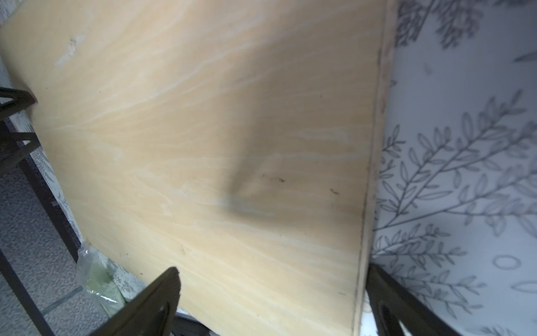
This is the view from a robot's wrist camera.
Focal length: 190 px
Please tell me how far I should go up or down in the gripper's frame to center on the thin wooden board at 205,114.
up 6.6 centimeters
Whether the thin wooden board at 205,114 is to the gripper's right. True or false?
false
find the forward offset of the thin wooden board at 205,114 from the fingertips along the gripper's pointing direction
4.4 centimeters
